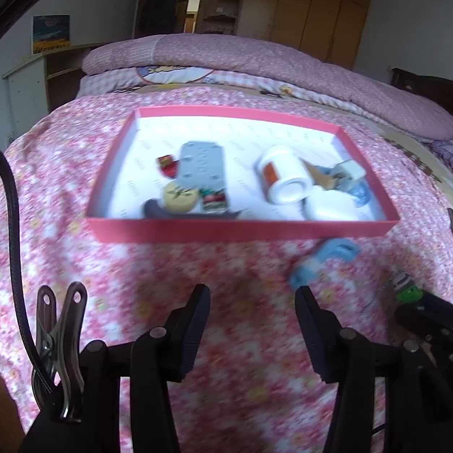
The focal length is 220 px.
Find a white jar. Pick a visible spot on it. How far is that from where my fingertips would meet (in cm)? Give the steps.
Where the fingertips would meet: pixel (250, 291), depth ~ 13.1 cm
White jar: pixel (283, 171), depth ~ 17.7 cm
Ahead = object depth - fingertip depth = 17.7 - 13.1 = 4.6 cm
Right of the fingertips ~ 2.7 cm
Down from the fingertips ~ -8.6 cm
Straight-line distance = sqrt(ahead**2 + right**2 + down**2) = sqrt(4.6**2 + 2.7**2 + (-8.6)**2) = 10.1 cm
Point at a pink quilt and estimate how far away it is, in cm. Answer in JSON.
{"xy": [253, 395], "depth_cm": 11.2}
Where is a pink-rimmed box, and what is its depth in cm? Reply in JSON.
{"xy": [108, 230], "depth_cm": 13.4}
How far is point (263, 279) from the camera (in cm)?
16.1
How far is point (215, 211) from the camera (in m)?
0.183
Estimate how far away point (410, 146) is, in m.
0.667
